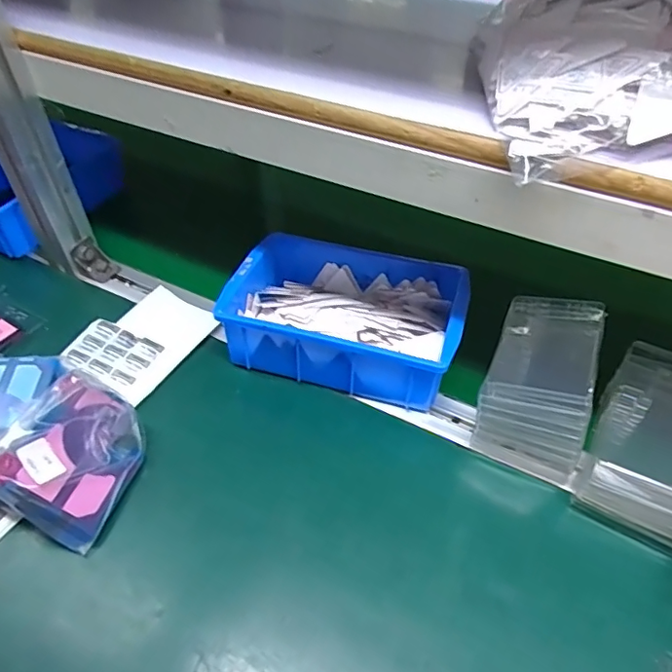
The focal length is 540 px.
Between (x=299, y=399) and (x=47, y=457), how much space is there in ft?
0.63

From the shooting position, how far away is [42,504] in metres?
0.35

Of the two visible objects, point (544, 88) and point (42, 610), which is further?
point (42, 610)

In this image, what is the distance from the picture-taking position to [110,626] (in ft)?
1.11

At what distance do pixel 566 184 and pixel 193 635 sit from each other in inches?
13.58

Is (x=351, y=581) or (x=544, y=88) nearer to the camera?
(x=544, y=88)

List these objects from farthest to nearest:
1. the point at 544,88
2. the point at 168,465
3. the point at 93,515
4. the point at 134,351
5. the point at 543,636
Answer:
the point at 134,351
the point at 168,465
the point at 93,515
the point at 543,636
the point at 544,88

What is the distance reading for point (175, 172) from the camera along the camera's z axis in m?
0.77

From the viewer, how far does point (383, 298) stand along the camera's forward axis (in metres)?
0.53

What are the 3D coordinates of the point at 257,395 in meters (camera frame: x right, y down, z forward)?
(-0.067, 0.052, 0.468)

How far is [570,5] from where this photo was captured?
0.32m

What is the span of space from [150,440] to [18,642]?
152mm

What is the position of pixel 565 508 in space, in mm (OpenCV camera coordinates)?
(168, 126, 398)

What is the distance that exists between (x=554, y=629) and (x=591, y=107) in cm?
30.4

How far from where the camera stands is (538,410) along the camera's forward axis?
0.39m

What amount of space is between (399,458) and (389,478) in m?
0.02

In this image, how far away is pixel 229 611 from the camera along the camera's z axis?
34.6 cm

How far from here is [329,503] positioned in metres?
0.40

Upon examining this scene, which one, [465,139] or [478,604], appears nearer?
[465,139]

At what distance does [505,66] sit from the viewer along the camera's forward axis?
1.037ft

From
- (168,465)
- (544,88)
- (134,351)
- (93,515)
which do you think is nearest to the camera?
(544,88)

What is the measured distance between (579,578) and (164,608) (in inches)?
10.73

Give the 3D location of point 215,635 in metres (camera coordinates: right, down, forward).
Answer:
(-0.075, 0.186, 0.337)
